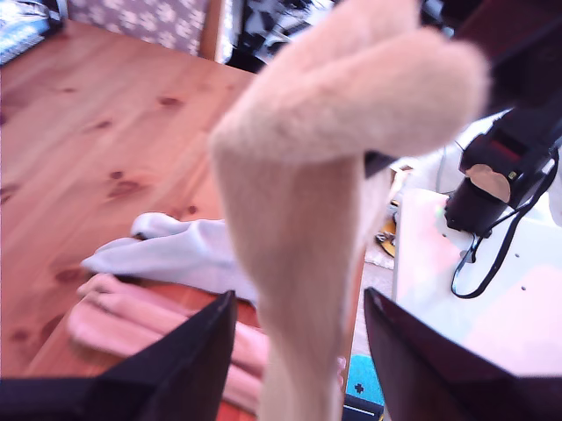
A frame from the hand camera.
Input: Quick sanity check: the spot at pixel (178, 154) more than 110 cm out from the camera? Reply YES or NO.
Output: NO
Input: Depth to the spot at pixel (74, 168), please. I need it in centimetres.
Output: I'd estimate 49.8 cm.
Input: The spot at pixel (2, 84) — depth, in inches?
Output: It's about 23.0 in away.
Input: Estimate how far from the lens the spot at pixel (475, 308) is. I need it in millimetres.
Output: The depth is 447 mm.
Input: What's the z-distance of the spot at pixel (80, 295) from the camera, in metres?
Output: Estimated at 0.389 m.
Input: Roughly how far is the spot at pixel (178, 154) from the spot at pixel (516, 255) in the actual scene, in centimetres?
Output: Straight line: 46.3 cm.
